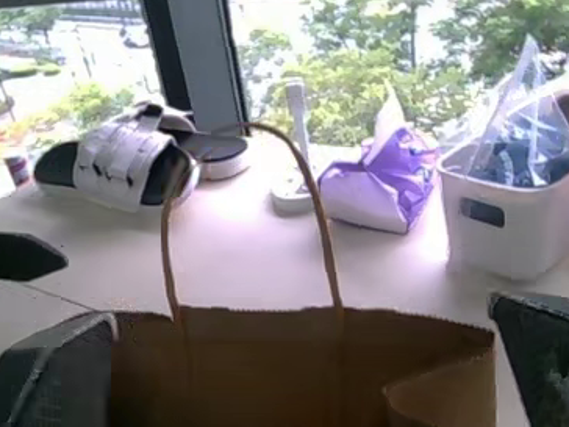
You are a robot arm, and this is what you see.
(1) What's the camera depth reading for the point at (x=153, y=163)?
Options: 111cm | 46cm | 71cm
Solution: 71cm
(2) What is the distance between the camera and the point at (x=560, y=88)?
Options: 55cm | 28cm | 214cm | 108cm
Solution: 55cm
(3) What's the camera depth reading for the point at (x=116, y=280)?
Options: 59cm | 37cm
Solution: 59cm
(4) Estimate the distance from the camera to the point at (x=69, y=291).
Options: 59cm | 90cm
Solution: 59cm
